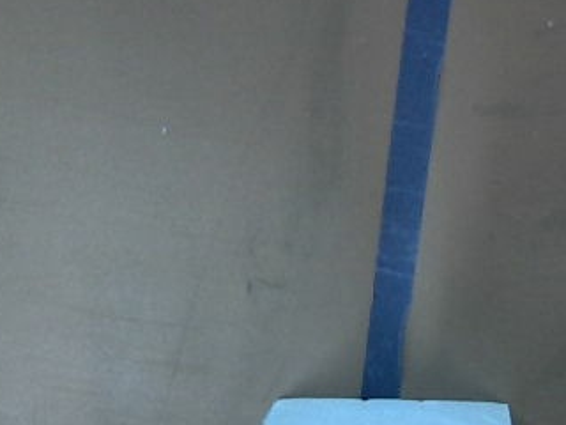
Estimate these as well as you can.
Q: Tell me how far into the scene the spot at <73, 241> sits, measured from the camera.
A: Maybe 22.0 cm.
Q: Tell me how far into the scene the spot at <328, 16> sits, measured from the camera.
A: Maybe 19.6 cm.
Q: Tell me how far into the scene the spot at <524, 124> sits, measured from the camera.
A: Maybe 19.0 cm.
